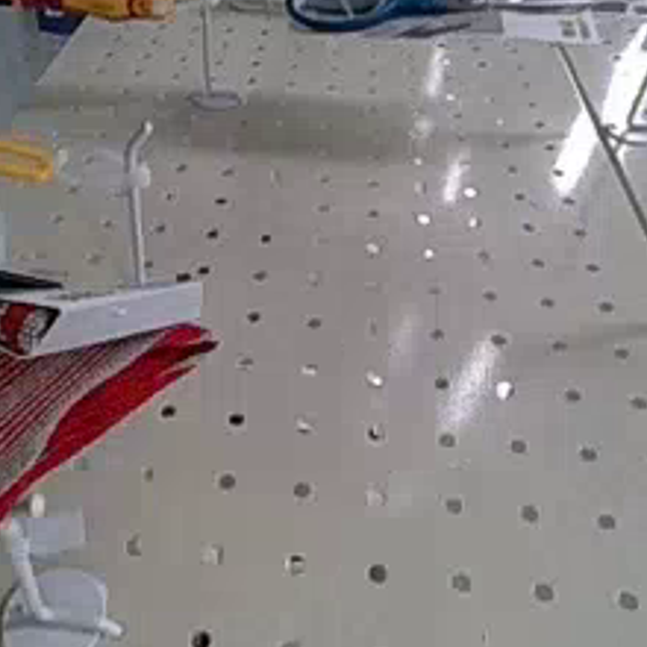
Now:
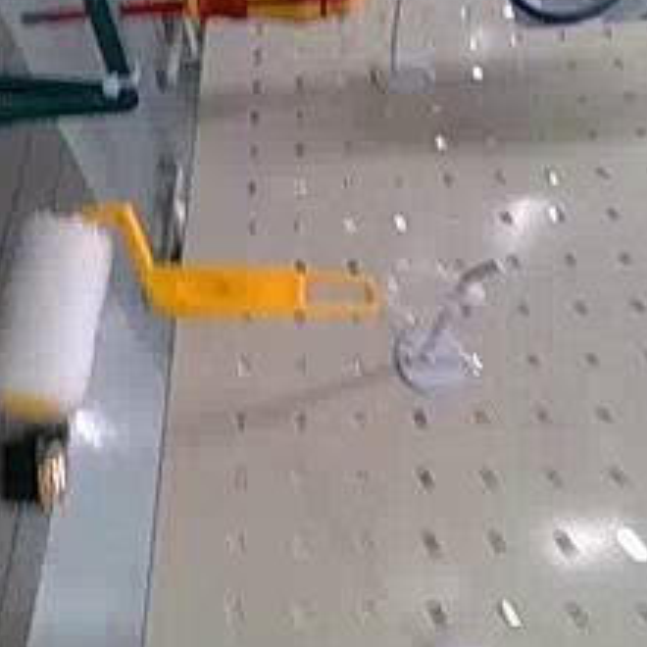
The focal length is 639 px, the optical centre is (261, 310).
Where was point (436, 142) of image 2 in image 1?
[230, 146]
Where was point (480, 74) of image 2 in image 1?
[290, 107]
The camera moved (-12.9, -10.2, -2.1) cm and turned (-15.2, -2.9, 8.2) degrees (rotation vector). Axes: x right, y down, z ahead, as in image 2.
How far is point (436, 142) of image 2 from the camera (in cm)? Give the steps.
Same point in image 1: (230, 146)
Lens distortion: small
Without the rotation = (230, 146) rotated by (15.2, 2.9, -8.2) degrees = (222, -47)
Shift in x = 222 - 436 = -214 px
Pixels from centre = 222 - 261 = -39 px
Depth = (focal length · move right - pixels from centre · move ahead) / shift = (639 · (-12.9) - (-39) · (-2.1)) / (-214) = (-8243.1 - 81.9) / (-214) = -8325 / (-214) = 38.9 cm
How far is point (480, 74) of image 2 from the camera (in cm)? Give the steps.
Same point in image 1: (290, 107)
Lens distortion: small
Without the rotation = (290, 107) rotated by (15.2, 2.9, -8.2) degrees = (282, -108)
Shift in x = 282 - 480 = -198 px
Pixels from centre = 282 - 261 = 21 px
Depth = (focal length · move right - pixels from centre · move ahead) / shift = (639 · (-12.9) - 21 · (-2.1)) / (-198) = (-8243.1 - (-44.1)) / (-198) = -8199 / (-198) = 41.4 cm
